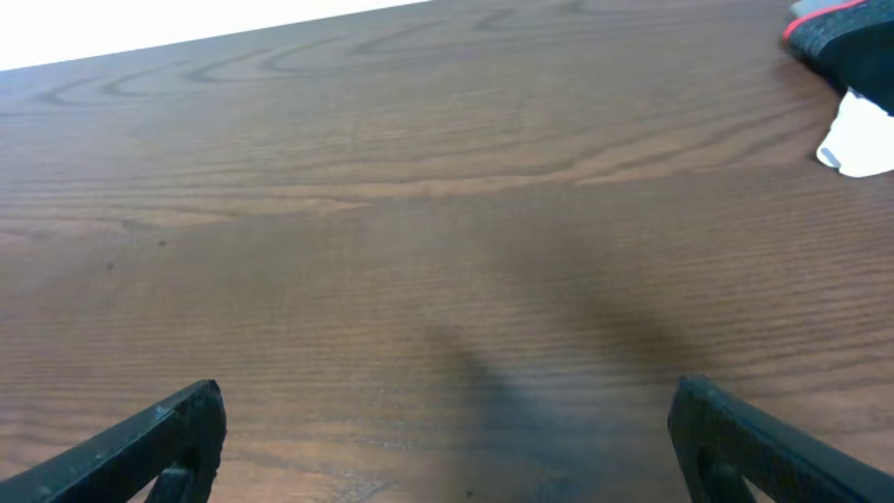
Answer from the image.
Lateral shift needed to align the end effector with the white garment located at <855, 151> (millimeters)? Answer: right 251
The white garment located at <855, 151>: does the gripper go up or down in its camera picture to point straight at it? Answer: up
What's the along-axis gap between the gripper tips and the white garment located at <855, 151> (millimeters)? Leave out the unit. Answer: 205
